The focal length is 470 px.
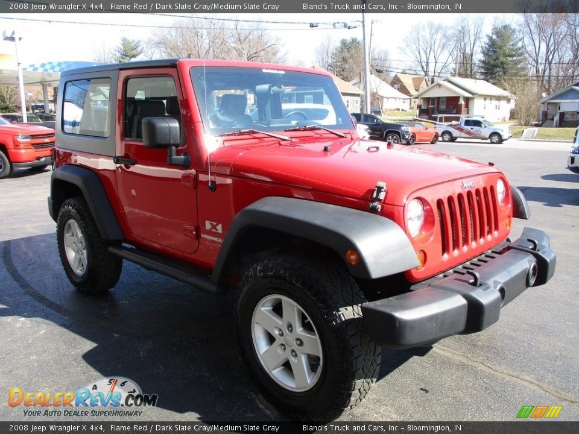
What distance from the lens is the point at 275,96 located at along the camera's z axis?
3.81 meters

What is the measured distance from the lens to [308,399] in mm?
2566

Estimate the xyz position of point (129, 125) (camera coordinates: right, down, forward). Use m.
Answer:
(-1.29, -0.75, 3.85)

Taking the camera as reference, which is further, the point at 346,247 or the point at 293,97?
the point at 293,97

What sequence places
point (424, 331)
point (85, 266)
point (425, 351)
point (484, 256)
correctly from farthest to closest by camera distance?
point (85, 266), point (425, 351), point (484, 256), point (424, 331)

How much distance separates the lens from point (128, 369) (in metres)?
3.25

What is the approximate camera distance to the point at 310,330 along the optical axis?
260 centimetres

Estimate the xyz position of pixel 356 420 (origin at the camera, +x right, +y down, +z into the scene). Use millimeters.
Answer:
(385, 1165, 2717)

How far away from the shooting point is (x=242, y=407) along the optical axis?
2824 mm

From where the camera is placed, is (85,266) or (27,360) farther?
(85,266)

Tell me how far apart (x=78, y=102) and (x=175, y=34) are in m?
25.5

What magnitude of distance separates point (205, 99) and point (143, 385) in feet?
6.44

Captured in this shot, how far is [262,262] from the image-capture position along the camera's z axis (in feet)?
8.90

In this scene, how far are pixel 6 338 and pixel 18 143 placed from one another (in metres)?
10.3

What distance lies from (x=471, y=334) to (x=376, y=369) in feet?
5.29

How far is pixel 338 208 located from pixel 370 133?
2207 cm

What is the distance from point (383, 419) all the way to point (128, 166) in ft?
8.68

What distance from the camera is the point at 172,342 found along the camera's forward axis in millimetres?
3639

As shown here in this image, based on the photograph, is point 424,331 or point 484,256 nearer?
point 424,331

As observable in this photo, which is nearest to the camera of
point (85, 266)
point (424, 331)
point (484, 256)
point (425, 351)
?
point (424, 331)

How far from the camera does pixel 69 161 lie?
4602 mm

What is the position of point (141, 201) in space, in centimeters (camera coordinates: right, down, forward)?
(-118, -12, 377)

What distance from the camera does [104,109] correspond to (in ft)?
13.5
